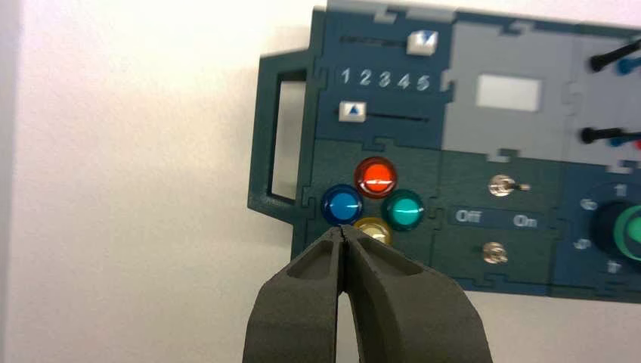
To pick up the top slider, how wide is it across? Round it.
0.02 m.

